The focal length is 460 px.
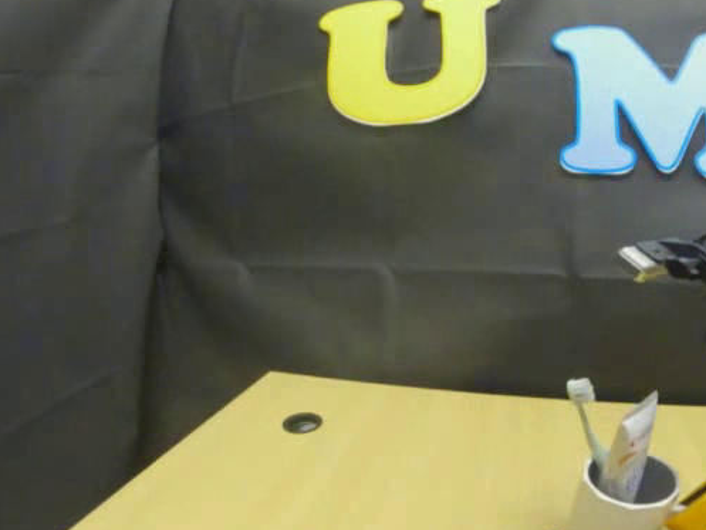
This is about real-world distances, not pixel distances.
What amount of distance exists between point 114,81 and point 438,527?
3.714 ft

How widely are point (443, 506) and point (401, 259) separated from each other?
507 mm

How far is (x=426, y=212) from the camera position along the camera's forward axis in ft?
2.618

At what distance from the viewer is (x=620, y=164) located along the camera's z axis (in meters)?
0.669

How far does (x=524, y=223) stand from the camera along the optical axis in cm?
74.0

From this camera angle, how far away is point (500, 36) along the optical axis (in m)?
0.715

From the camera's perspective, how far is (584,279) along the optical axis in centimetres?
71.1

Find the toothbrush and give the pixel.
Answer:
(580, 394)

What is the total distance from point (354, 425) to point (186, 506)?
11.36 inches

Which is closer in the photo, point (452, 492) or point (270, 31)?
point (452, 492)

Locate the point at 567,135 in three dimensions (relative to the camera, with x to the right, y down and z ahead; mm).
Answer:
(352, -269, 697)

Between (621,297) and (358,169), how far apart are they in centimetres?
53.9

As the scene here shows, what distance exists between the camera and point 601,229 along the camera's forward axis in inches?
27.26

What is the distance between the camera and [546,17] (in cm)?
68.0

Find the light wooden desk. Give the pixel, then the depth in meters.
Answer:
(402, 488), 0.464 meters

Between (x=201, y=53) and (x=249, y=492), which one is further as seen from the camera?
(x=201, y=53)

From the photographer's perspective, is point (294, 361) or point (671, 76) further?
point (294, 361)

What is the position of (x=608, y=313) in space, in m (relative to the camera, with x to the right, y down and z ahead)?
(0.442, 0.082, 0.698)

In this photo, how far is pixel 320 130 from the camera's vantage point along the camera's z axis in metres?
0.852
